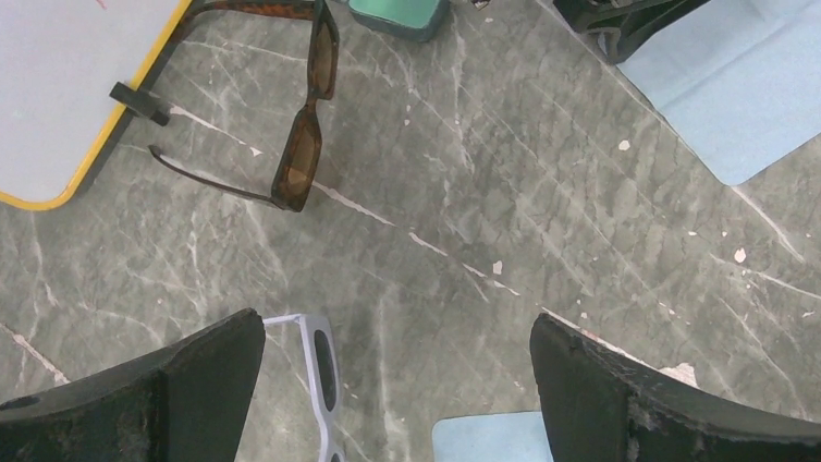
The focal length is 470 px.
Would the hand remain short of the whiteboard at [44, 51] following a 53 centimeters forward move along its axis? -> No.
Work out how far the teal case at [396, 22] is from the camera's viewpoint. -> About 33.0 centimeters.
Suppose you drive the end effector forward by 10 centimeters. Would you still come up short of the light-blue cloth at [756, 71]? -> Yes.
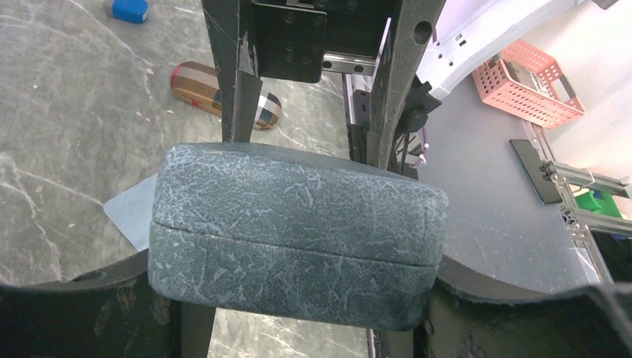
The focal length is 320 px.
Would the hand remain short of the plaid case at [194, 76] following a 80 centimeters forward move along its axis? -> No.
